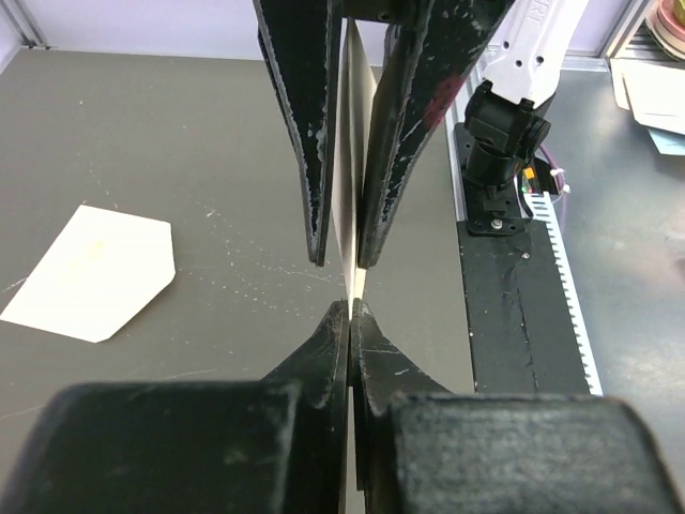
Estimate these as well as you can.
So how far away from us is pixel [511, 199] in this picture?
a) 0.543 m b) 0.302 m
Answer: a
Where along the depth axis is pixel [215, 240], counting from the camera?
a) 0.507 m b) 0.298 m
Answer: a
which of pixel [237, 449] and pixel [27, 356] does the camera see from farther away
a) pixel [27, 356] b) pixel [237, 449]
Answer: a
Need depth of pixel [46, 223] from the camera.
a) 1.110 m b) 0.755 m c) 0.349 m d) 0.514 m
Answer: d
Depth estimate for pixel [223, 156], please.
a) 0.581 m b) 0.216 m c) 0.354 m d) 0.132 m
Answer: a
